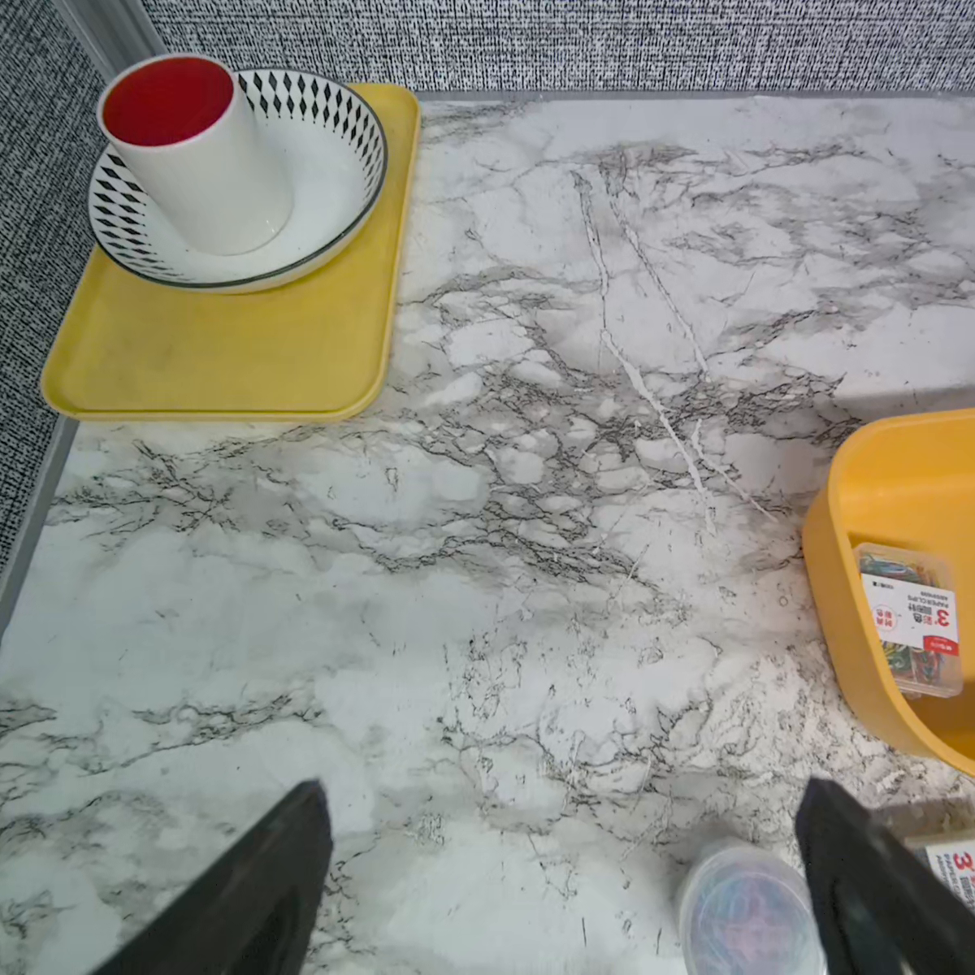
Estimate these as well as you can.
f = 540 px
width across the red-lined white cup at (177, 123) = 3.1 in
depth at the red-lined white cup at (177, 123) = 13.6 in
viewer distance to the yellow tray at (155, 353) = 14.2 in
